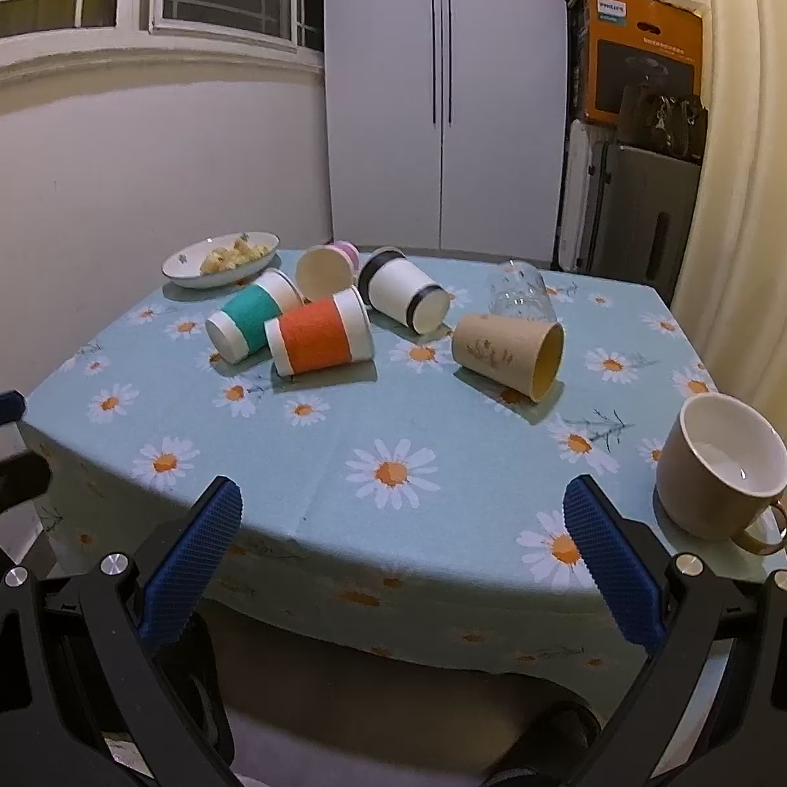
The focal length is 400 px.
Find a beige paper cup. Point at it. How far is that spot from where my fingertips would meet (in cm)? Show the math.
Where the fingertips would meet: at (403, 482), depth: about 12.9 cm
Beige paper cup: at (511, 351), depth: about 31.9 cm
Forward = object depth - fingertip depth = 31.9 - 12.9 = 19.0 cm
Right of the fingertips: about 9.0 cm
Down from the fingertips: about -5.3 cm
Straight-line distance = sqrt(forward^2 + right^2 + down^2) = sqrt(19.0^2 + 9.0^2 + (-5.3)^2) = 21.7 cm
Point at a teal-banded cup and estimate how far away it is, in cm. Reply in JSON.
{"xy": [235, 330], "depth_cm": 36.9}
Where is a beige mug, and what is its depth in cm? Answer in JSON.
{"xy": [712, 492], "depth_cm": 18.1}
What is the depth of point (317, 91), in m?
1.403
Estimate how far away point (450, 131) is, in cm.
142.1
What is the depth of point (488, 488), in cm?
26.8
